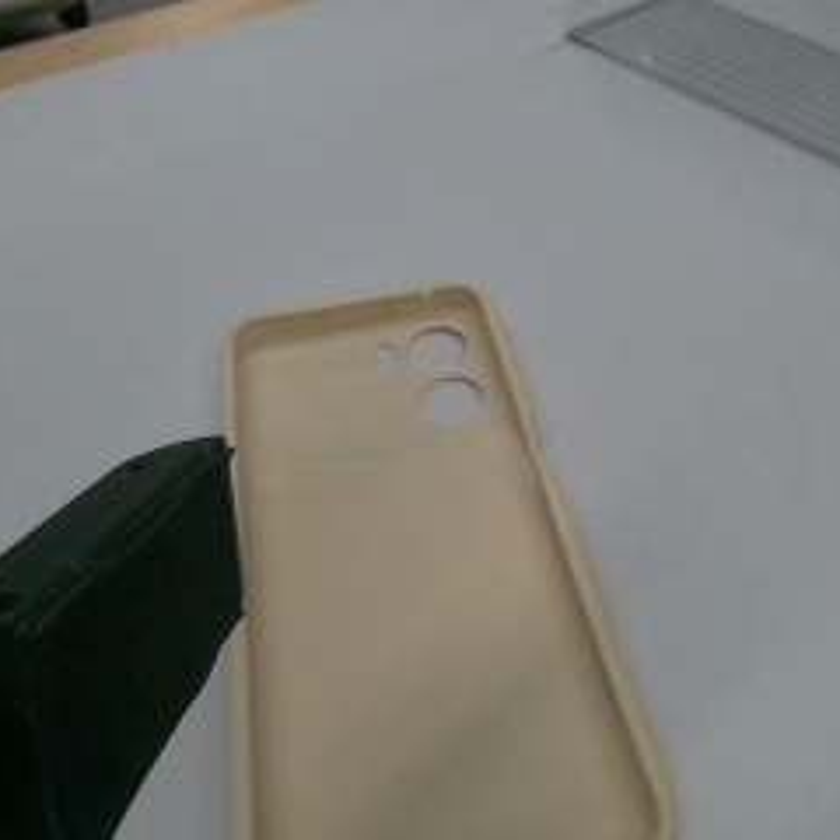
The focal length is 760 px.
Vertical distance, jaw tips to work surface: 7.4 centimeters
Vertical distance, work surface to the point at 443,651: 0.0 centimeters
